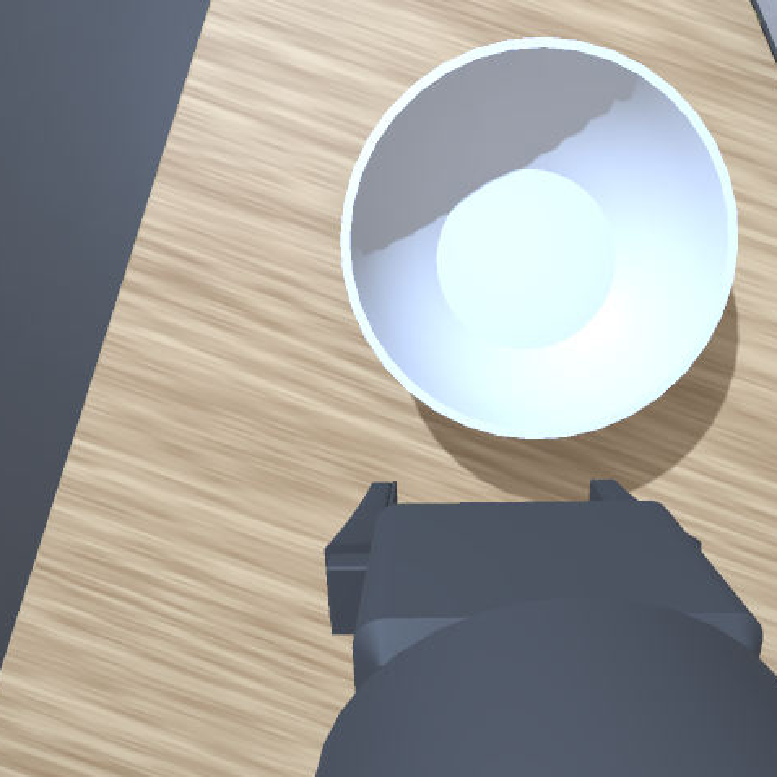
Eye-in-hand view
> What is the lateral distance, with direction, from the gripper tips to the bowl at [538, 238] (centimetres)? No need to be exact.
Right by 2 cm
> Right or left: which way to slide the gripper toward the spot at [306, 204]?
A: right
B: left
B
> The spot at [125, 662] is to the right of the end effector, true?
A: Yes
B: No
B
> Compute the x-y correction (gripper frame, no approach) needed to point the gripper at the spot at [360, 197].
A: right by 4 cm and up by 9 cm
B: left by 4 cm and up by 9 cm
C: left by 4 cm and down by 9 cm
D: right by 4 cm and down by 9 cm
B
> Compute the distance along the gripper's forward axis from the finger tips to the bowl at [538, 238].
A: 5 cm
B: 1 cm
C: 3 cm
A
